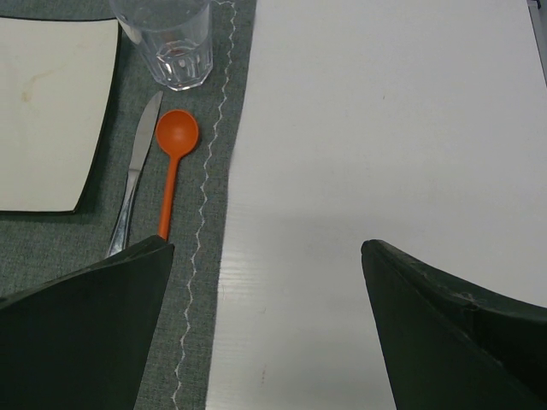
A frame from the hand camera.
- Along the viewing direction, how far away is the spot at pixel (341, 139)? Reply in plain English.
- Maybe 34.2 centimeters.
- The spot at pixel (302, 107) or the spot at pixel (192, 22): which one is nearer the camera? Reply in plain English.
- That would be the spot at pixel (192, 22).
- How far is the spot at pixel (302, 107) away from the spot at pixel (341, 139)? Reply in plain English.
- About 5.3 centimeters, straight-line.
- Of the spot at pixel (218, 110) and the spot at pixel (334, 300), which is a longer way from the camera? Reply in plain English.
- The spot at pixel (218, 110), by depth.
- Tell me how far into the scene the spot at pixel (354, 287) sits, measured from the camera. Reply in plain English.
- 29.6 centimeters.
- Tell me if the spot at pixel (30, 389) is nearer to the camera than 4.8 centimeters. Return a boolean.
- False
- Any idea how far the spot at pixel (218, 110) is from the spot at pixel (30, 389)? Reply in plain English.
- Estimated: 30.7 centimeters.
